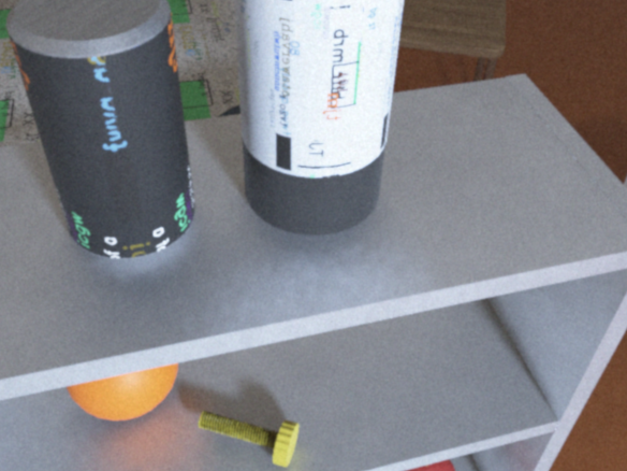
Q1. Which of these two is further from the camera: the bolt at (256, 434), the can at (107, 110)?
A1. bolt

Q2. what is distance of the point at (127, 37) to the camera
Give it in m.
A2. 0.275

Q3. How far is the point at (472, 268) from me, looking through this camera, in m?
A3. 0.358

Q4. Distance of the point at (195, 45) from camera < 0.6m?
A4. No.

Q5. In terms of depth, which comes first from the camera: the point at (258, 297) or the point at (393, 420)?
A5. point at (258, 297)

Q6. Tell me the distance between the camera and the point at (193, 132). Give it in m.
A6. 0.431

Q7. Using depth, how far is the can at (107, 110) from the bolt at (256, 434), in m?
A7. 0.256

